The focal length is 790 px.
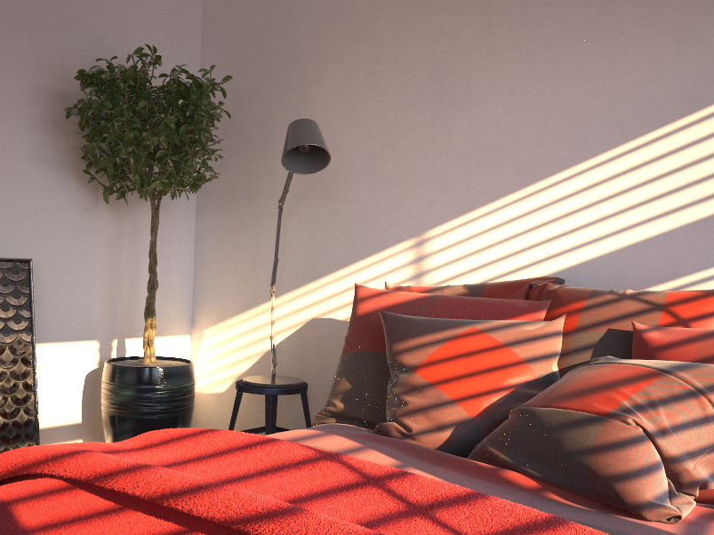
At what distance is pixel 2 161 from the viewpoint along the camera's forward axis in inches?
138

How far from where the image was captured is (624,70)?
9.64 ft

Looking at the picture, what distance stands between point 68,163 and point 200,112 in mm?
754

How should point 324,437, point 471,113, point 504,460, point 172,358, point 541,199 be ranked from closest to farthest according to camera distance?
point 504,460 < point 324,437 < point 541,199 < point 471,113 < point 172,358

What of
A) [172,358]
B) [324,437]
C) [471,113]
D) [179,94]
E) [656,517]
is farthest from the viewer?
[172,358]

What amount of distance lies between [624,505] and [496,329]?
0.90m

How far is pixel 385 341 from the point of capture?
9.00ft

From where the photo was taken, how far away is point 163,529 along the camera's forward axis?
142 centimetres

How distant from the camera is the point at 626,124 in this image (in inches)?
115

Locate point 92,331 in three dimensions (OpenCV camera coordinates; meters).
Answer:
(-1.32, 0.32, 3.89)

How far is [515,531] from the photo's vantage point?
1.34 metres

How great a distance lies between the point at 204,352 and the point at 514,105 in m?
2.17

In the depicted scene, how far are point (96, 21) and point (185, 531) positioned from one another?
314 cm

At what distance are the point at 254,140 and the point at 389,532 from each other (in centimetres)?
304

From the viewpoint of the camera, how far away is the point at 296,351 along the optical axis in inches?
154

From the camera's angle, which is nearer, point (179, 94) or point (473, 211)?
point (473, 211)

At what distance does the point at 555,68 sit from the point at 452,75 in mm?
464

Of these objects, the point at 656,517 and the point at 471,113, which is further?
the point at 471,113

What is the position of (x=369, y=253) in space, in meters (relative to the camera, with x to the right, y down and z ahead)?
(0.06, -0.06, 3.64)

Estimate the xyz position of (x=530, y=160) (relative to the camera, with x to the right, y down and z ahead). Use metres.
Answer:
(0.69, -0.42, 3.16)

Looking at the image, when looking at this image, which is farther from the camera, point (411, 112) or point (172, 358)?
point (172, 358)

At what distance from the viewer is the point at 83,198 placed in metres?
3.83

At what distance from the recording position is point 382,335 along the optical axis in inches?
109
